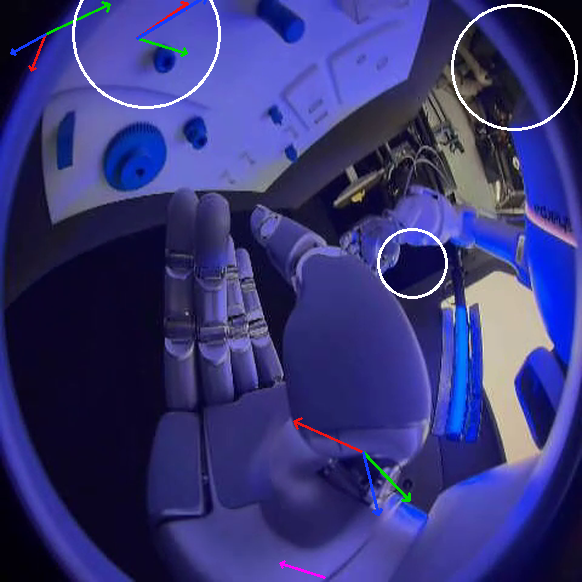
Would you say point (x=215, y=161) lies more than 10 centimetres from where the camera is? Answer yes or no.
yes
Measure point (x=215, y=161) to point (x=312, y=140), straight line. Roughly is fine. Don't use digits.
twenty centimetres
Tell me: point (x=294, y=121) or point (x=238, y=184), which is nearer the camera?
point (x=294, y=121)
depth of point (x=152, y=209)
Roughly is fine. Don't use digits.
eighteen centimetres
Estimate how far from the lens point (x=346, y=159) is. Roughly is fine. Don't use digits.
forty-nine centimetres
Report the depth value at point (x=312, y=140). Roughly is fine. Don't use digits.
twenty-seven centimetres
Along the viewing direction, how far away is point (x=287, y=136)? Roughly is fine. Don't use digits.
twenty-three centimetres
